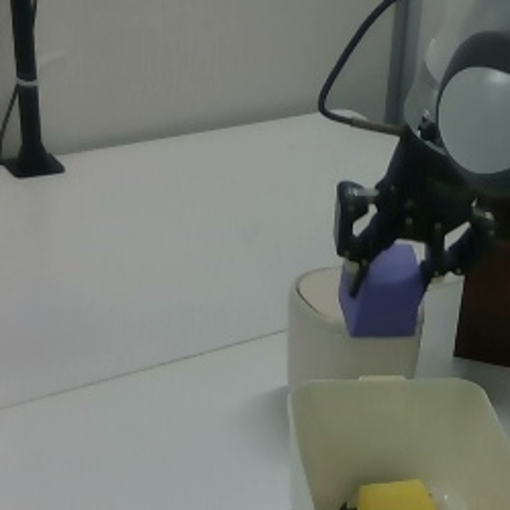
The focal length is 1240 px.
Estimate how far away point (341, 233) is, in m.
1.007
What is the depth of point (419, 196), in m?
0.960
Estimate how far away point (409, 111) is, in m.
0.932
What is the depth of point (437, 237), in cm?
101.6
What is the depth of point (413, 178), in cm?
95.4
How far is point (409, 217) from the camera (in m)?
0.992
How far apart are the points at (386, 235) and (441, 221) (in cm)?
4.6
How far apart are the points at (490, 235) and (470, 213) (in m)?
0.030
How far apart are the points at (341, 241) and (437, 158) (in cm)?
11.8
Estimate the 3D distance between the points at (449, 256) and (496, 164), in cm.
28.3
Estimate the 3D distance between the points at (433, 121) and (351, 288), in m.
0.193
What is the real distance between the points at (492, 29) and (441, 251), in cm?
22.4
